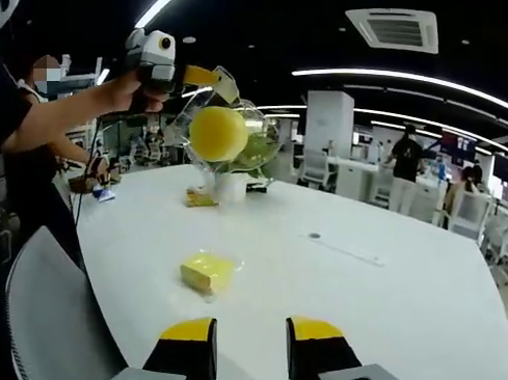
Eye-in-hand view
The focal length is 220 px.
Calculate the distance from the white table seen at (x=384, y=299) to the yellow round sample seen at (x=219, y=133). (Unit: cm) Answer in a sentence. The distance of the white table from the yellow round sample is about 44.5 cm.
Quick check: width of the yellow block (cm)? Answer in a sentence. From the image, the width of the yellow block is estimated at 10.3 cm.
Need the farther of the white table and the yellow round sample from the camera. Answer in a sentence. Between the yellow round sample and the white table, the one that lies farther from the camera is the white table.
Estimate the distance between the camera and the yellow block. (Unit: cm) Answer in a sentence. From where the picture was taken, the yellow block is about 40.3 cm away.
